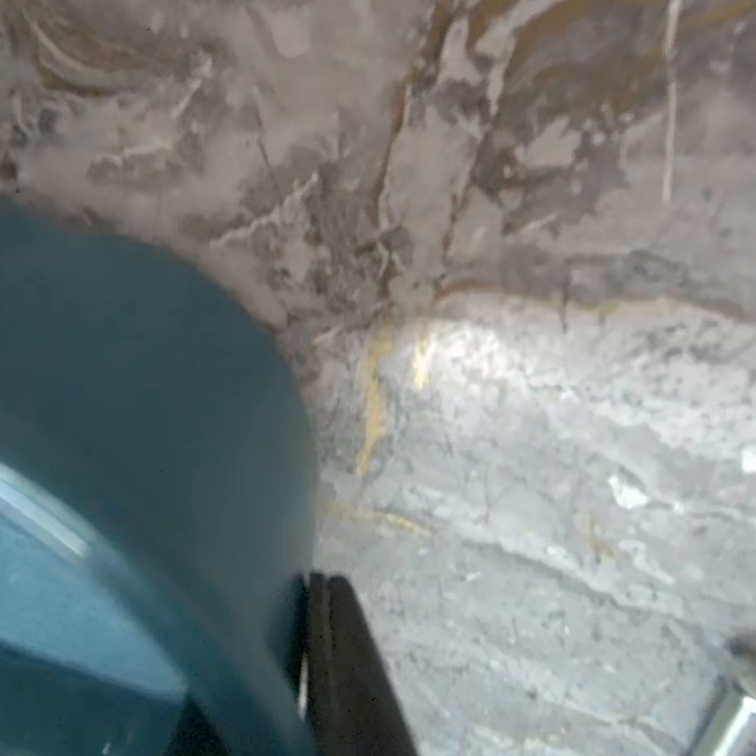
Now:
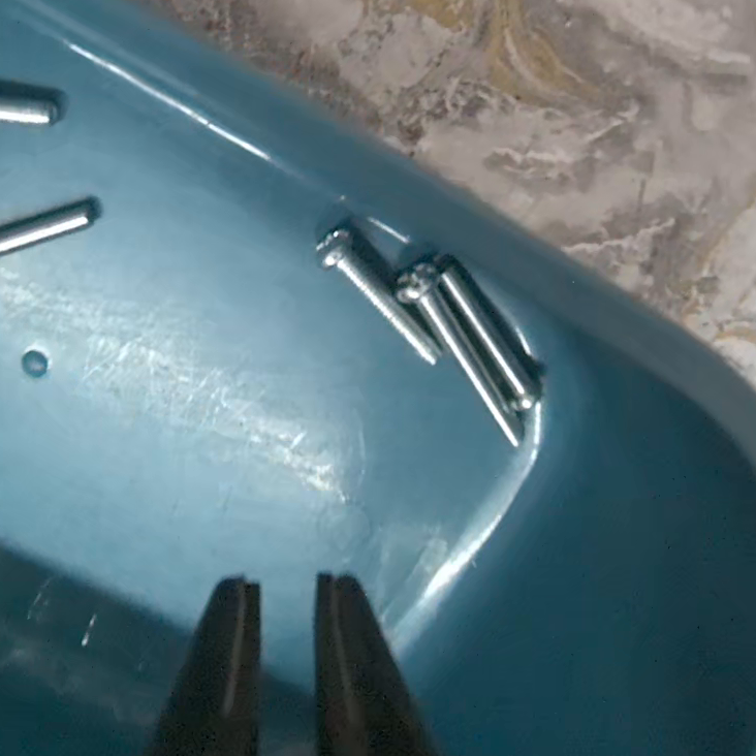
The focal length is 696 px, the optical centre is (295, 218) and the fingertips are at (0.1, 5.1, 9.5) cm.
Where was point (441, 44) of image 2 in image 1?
out of view
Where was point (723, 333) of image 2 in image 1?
[442, 290]
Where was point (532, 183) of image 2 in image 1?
[145, 182]
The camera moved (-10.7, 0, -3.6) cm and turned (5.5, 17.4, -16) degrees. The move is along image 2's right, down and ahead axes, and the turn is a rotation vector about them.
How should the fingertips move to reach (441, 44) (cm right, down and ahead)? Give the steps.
In image 1: out of view, so can't triangulate
Estimated depth ≈ 13.7 cm
Right of the camera ≈ 2.9 cm
Down from the camera ≈ -3.2 cm
Offset = (right, down, depth) - fingertips = (2.9, -3.2, 13.7) - (0.1, 5.1, 9.5) = (2.8, -8.3, 4.2) cm
Is that point where the fingertips would close? no
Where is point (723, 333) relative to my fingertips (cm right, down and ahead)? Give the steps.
In image 1: (442, 290)
Lens distortion: small
Without the rotation = (442, 290) rotated by (-5.5, -17.4, 16) degrees = (196, 365)
Disparity in x = 196 - 723 = -527 px
Pixels from centre = 196 - 295 = -99 px
Depth = (focal length · move right - pixels from centre · move ahead) / disparity = (696 · (-10.7) - (-99) · (-3.6)) / (-527) = (-7447.2 - 356.4) / (-527) = -7803.6 / (-527) = 14.8 cm
Right of the camera ≈ 9.2 cm
Down from the camera ≈ 2.3 cm
Offset = (right, down, depth) - fingertips = (9.2, 2.3, 14.8) - (0.1, 5.1, 9.5) = (9.1, -2.8, 5.3) cm
Is that point where the fingertips would close? no
